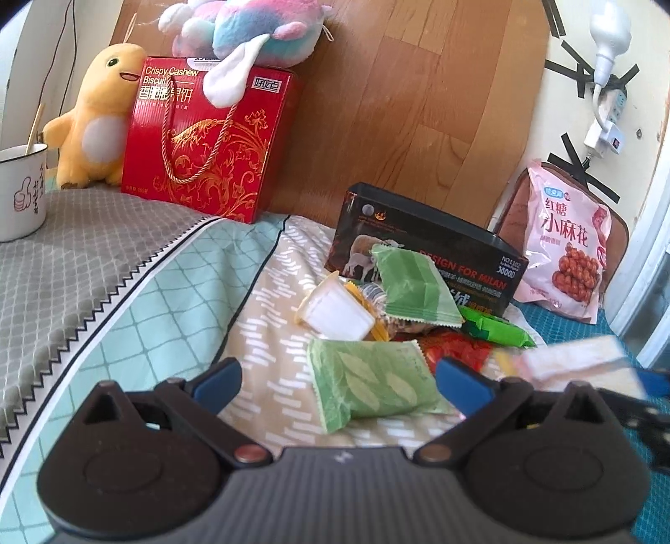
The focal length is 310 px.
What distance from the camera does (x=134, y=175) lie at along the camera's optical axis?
1.076ft

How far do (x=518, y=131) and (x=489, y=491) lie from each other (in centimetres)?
50.6

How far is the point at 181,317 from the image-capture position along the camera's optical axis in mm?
176

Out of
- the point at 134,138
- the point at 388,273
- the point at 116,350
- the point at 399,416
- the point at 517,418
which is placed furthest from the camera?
the point at 134,138

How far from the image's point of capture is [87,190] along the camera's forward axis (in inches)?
11.41

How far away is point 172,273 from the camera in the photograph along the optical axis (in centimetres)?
21.3

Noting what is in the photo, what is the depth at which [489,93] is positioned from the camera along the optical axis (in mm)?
364

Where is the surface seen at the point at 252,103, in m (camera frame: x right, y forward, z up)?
(-0.104, 0.302, 0.211)

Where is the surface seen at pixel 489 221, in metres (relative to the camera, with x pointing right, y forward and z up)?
(0.252, 0.490, 0.115)

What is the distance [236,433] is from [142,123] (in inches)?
16.02

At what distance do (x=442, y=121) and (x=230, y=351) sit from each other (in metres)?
0.415

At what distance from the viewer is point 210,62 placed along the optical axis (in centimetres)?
26.8

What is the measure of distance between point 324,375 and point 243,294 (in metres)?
0.105

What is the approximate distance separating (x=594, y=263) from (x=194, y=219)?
1.905 ft

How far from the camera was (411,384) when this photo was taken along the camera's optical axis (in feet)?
0.574

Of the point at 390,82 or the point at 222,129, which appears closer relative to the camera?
the point at 222,129

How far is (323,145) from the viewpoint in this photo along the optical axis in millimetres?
424

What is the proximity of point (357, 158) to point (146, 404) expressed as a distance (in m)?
0.433

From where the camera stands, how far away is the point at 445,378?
0.407 feet

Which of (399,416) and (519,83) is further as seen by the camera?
(519,83)

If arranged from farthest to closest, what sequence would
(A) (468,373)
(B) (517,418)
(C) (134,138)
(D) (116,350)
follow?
1. (C) (134,138)
2. (D) (116,350)
3. (A) (468,373)
4. (B) (517,418)

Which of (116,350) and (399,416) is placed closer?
(116,350)

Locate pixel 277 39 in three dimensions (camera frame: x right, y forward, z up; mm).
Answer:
(-68, 244, 260)
